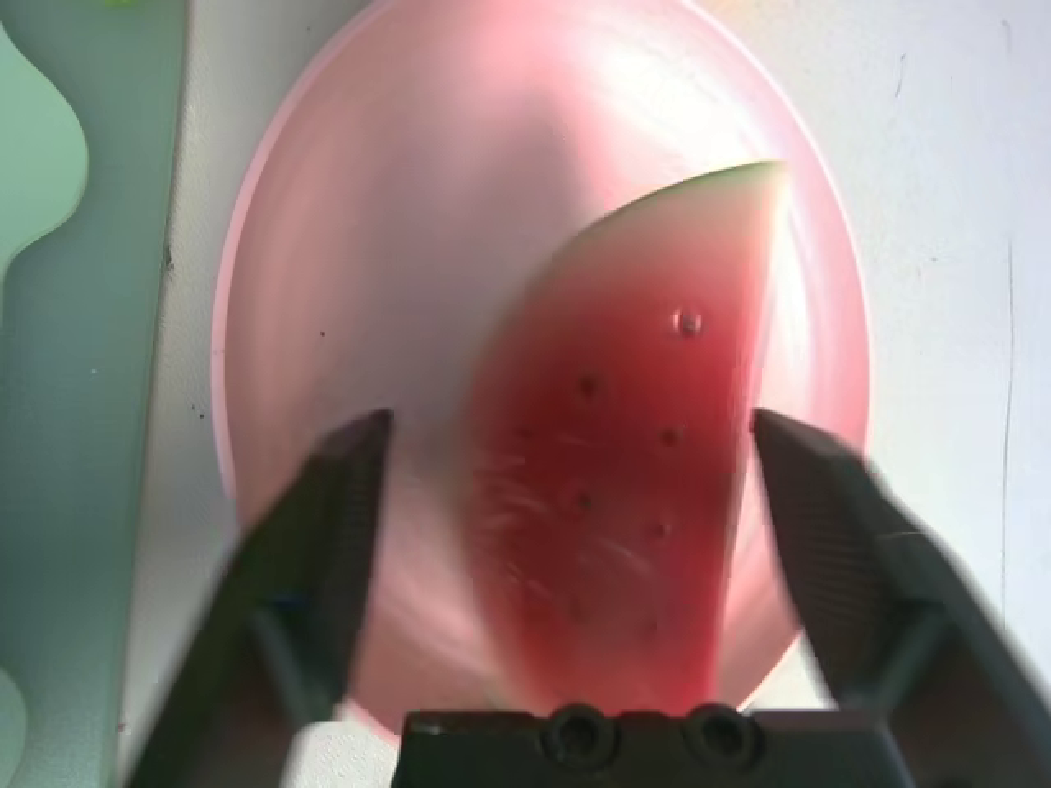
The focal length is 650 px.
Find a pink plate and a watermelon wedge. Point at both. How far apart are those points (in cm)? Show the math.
Pink plate: pixel (462, 132), depth ~ 14.4 cm
Watermelon wedge: pixel (614, 381), depth ~ 12.4 cm
Gap across the image ~ 6.4 cm
Depth gap = 14.4 - 12.4 = 2.0 cm
Straight-line distance = sqrt(gap across the image**2 + depth gap**2) = sqrt(6.4**2 + 2.0**2) = 6.7 cm
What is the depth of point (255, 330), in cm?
12.4
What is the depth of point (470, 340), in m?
0.145
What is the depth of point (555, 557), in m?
0.125
